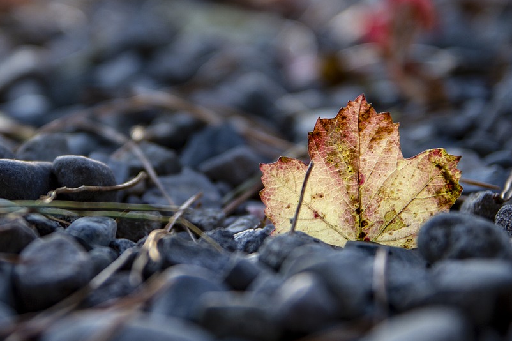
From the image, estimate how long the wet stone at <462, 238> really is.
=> Estimated 20 millimeters.
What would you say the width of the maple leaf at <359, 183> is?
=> My estimate is 48 millimeters.
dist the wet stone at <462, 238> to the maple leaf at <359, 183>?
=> The distance is about 37 millimeters.
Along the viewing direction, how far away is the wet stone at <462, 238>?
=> It's roughly 219 millimeters from the lens.
